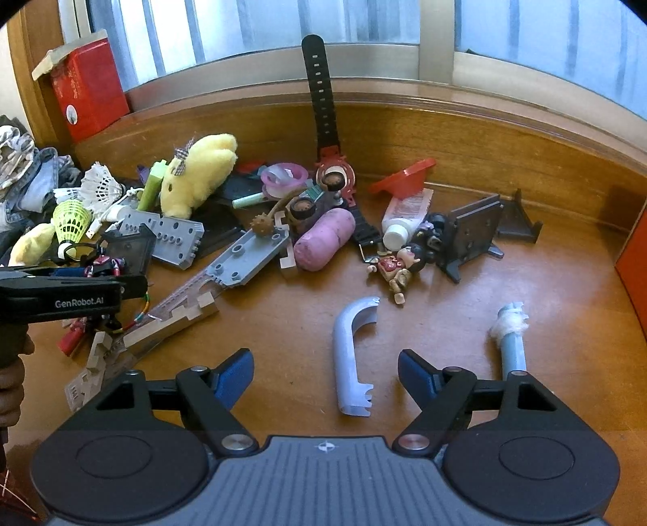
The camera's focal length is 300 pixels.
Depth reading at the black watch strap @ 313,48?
186 mm

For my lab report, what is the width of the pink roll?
25 mm

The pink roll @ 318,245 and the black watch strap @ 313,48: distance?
162 mm

